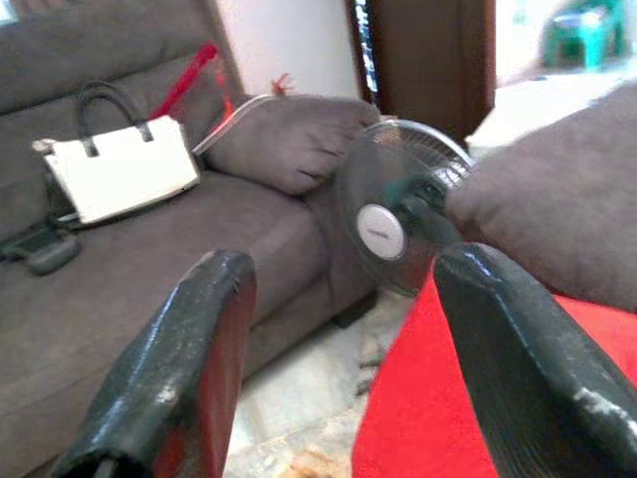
Operator: Point (508, 331) and point (134, 295): which is further from the camera?
[a] point (134, 295)
[b] point (508, 331)
Robot: [a] point (134, 295)
Operator: Could you check which is nearer to the camera, point (75, 310) or point (597, 300)?
[a] point (75, 310)
[b] point (597, 300)
Robot: [b] point (597, 300)
Operator: If you measured straight from point (75, 310) to point (134, 295) with a ruler, what would you get?
[a] 4.7 cm
[b] 40.8 cm
[c] 9.6 cm
[d] 19.8 cm
Robot: [c] 9.6 cm
